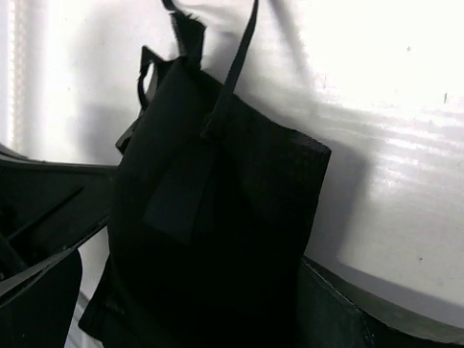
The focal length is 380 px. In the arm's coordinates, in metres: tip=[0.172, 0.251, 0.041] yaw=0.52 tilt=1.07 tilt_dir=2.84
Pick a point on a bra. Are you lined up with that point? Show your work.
Bra: pixel (205, 233)
Spot straight below the gripper: (180, 258)
Error right in the picture ≈ 0.011 m
Error up in the picture ≈ 0.011 m
Picture right, in the arm's axes = (cos(yaw), sin(yaw)) = (cos(0.52), sin(0.52)) = (0.868, 0.497)
Picture up, in the arm's axes = (-sin(yaw), cos(yaw)) = (-0.497, 0.868)
Move = error right × picture right + error up × picture up = 0.011 × (0.868, 0.497) + 0.011 × (-0.497, 0.868) = (0.004, 0.015) m
Goal = tip + move = (0.172, 0.251) + (0.004, 0.015) = (0.176, 0.266) m
Length of the move = √(0.004² + 0.015²) = 0.016 m
Lined up (within 0.02 m)? 0.016 < 0.02, so yes
